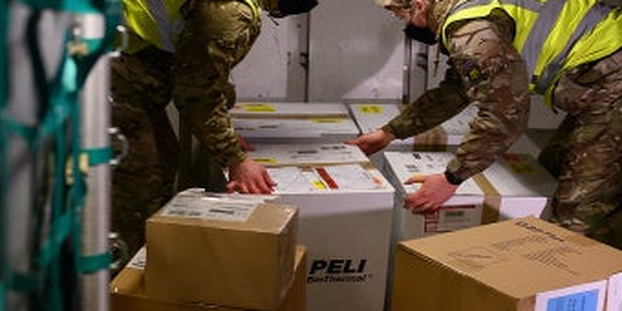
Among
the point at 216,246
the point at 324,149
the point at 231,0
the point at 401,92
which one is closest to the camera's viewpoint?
the point at 216,246

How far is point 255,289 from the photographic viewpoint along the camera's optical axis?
6.51 feet

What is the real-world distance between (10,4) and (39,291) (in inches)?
16.1

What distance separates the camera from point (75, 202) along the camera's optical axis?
114 centimetres

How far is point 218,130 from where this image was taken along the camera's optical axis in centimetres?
261

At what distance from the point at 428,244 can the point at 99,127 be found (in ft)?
4.05

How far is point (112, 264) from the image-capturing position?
1.35 m

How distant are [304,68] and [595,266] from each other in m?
1.91

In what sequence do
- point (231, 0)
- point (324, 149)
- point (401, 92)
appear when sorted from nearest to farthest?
point (231, 0) < point (324, 149) < point (401, 92)

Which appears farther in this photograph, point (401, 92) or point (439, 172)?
point (401, 92)

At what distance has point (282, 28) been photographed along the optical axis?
3.57 m

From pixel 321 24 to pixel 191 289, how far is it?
1.87m

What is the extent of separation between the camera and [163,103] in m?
2.86

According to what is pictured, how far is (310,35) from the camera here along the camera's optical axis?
11.8ft

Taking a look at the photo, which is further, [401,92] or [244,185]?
[401,92]

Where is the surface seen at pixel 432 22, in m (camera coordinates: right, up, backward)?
(0.45, 0.49, -2.91)

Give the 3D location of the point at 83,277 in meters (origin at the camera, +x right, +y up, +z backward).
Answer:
(-0.37, -0.20, -1.20)

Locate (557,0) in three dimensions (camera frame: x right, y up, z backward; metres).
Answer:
(0.84, 0.53, -2.74)

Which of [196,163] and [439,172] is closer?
[439,172]

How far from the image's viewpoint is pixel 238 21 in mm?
2531

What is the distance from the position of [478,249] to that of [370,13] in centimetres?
174

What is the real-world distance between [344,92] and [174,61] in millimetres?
1124

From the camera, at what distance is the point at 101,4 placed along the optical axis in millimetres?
1062
